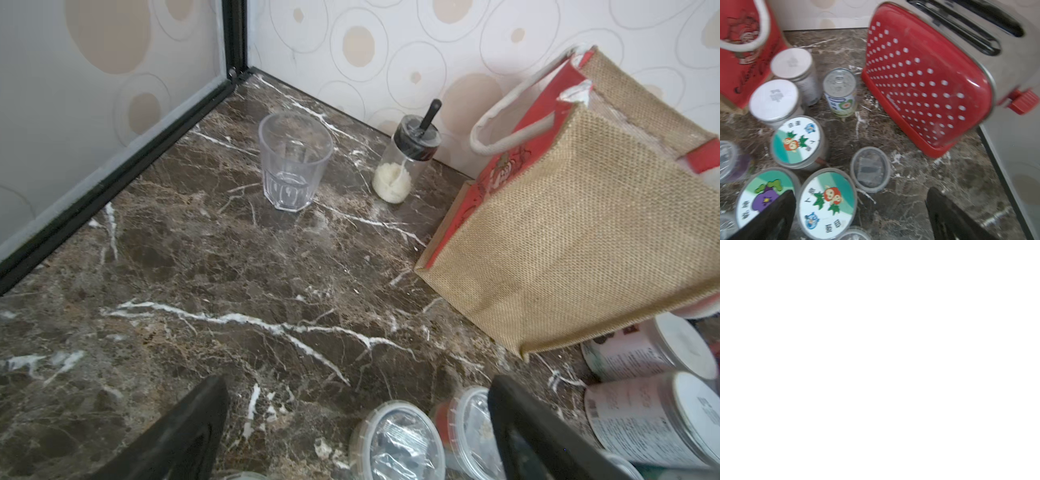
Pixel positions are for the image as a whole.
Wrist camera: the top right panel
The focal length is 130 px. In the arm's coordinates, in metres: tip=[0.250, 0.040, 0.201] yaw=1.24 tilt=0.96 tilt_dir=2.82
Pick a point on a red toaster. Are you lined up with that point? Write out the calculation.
Red toaster: pixel (929, 87)
Where the gripper would land if lowered straight down: (862, 196)
Error right in the picture ≈ 0.100 m
Error up in the picture ≈ 0.135 m
Picture right, in the arm's axes = (cos(yaw), sin(yaw)) = (cos(1.24), sin(1.24)) = (0.325, 0.946)
Picture up, in the arm's axes = (-sin(yaw), cos(yaw)) = (-0.946, 0.325)
Move = error right × picture right + error up × picture up = 0.100 × (0.325, 0.946) + 0.135 × (-0.946, 0.325) = (-0.095, 0.138) m
Target = tip + move = (0.250, 0.040) + (-0.095, 0.138) = (0.155, 0.178) m
Length of the move = √((-0.095)² + 0.138²) = 0.168 m
Lined up (within 0.02 m)? 0.168 ≥ 0.02, so no
